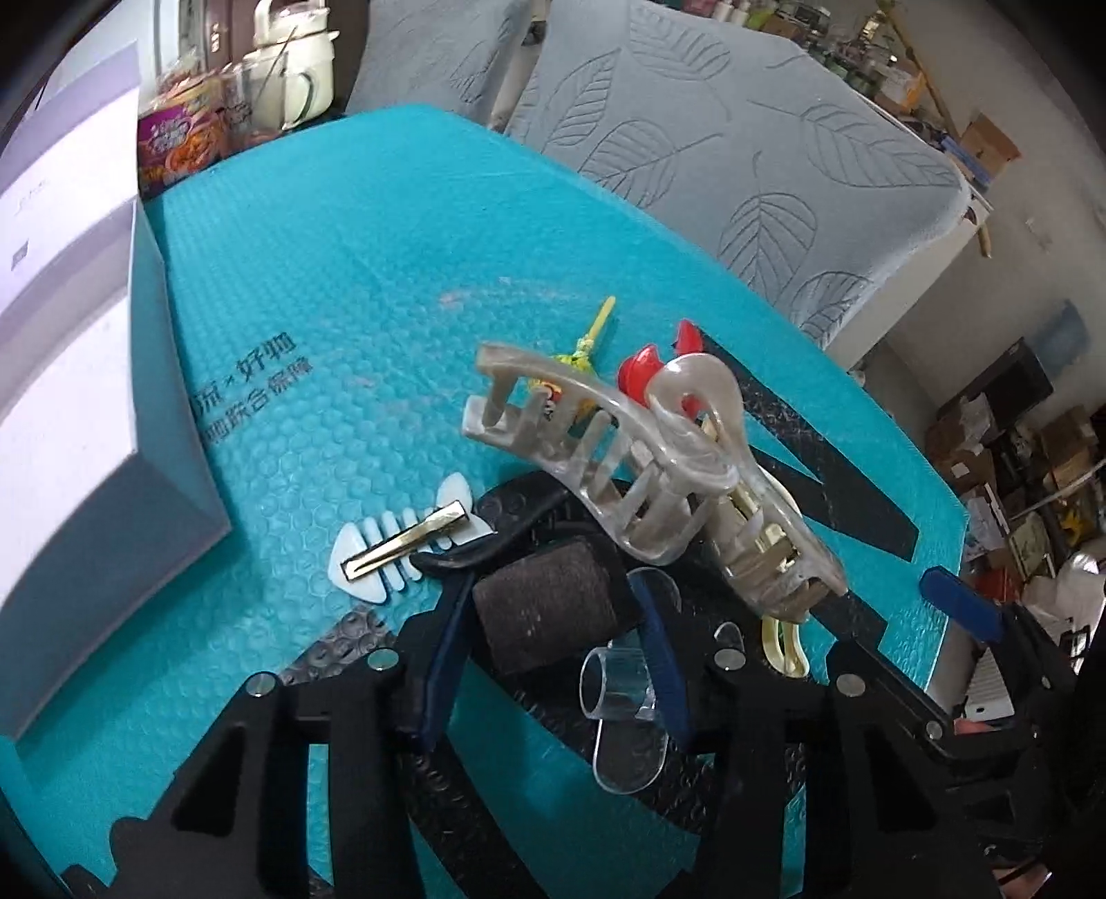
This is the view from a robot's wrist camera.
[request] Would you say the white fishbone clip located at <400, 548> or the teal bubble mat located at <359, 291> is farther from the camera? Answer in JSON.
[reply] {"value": "teal bubble mat"}
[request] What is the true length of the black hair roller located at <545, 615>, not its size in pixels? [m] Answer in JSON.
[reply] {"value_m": 0.039}
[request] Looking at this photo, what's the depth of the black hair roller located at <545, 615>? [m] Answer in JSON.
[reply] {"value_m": 0.092}
